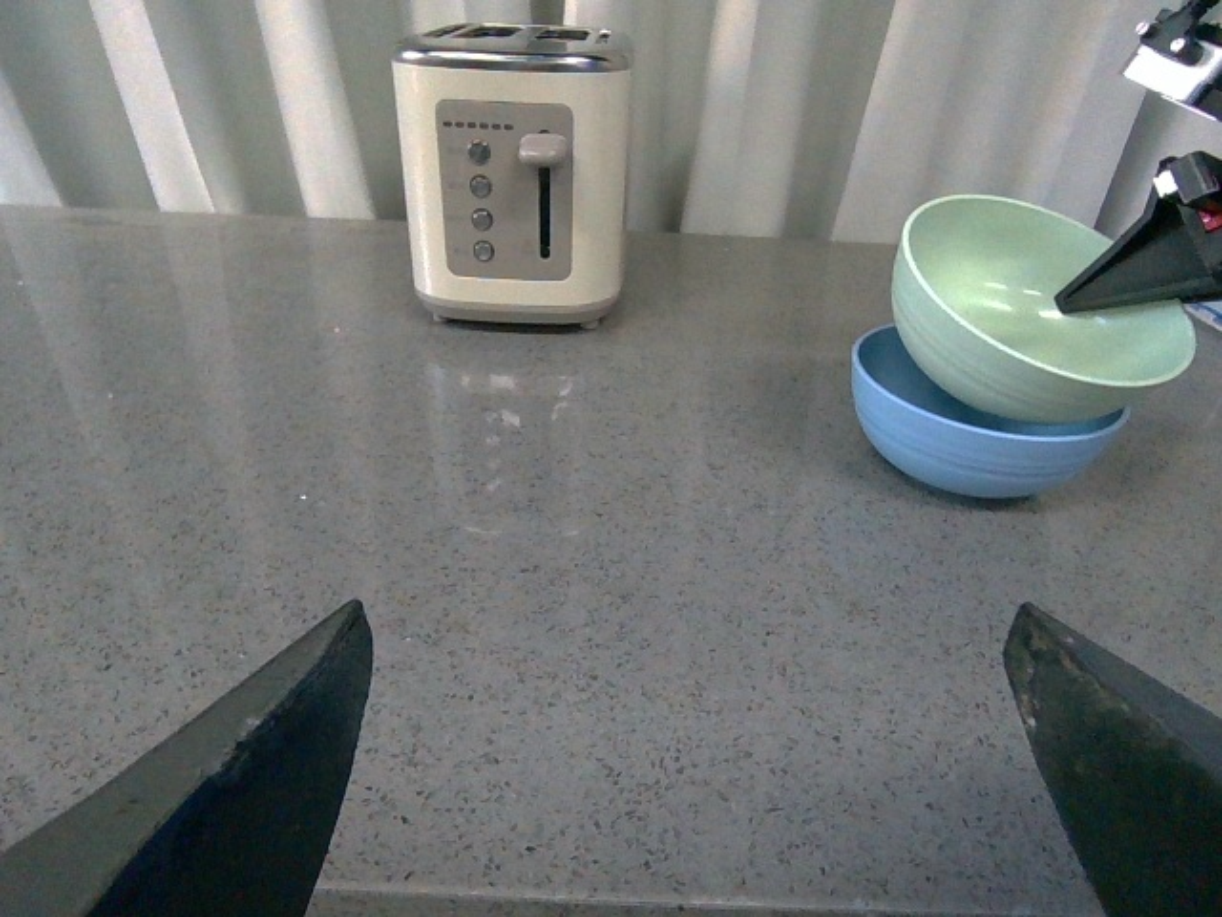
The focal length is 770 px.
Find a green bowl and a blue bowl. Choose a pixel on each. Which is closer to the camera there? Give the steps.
Green bowl: pixel (982, 262), depth: about 42.7 cm
Blue bowl: pixel (965, 449), depth: about 35.0 cm
Compare the depths: 35.0 < 42.7
Answer: blue bowl
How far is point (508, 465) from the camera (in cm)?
40.8
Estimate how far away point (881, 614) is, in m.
0.32
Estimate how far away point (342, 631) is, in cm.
9.1
